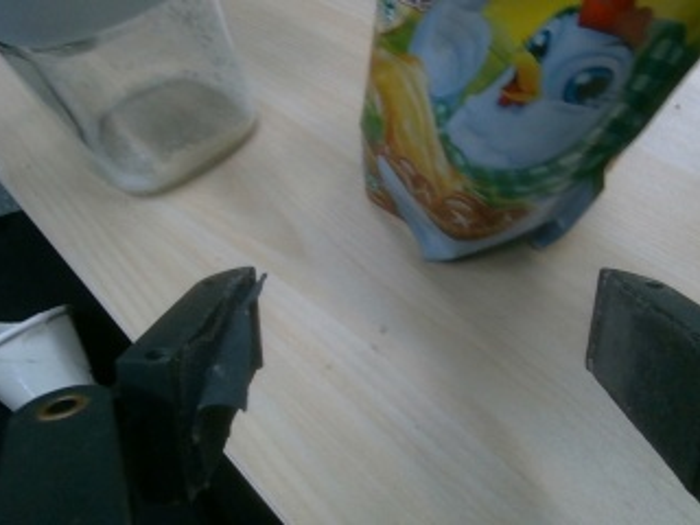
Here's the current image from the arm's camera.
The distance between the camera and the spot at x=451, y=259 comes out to 17.0 centimeters.
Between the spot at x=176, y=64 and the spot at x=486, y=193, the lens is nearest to the spot at x=486, y=193.
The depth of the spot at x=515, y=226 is 14.5 centimeters.
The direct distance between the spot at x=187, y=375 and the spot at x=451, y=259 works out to 11.9 centimeters.
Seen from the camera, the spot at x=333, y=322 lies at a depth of 16.2 centimeters.
